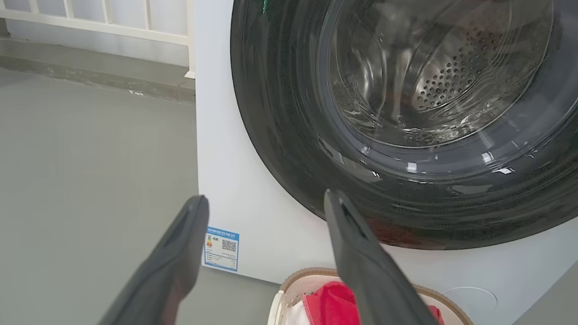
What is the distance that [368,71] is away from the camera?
1.177 feet

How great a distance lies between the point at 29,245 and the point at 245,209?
1.463 ft

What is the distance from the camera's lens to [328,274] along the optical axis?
454mm

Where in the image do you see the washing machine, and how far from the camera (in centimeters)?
(226, 116), 37.8 centimeters

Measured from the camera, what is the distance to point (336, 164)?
379mm

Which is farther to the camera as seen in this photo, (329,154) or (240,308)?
(240,308)

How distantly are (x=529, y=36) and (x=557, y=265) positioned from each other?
1.090ft

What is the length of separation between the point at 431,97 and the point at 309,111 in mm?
150

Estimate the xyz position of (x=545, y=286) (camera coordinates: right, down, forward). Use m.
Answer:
(0.382, 0.186, 0.458)

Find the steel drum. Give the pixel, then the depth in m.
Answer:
(460,80), 0.349 m

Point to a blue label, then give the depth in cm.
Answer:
(222, 248), 52.4 cm

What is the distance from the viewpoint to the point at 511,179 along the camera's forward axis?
1.173 feet

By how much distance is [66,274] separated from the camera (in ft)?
1.684

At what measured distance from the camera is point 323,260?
0.498 metres

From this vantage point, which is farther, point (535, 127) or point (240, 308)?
point (240, 308)

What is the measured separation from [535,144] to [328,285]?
317 millimetres

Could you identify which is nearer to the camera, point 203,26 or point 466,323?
point 203,26

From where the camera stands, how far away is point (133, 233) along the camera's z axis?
611 millimetres

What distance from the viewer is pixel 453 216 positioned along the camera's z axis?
0.372 m

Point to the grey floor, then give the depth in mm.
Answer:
(36, 189), 657 mm

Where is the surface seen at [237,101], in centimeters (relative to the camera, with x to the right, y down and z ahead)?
(-6.4, -7.5, 36.4)
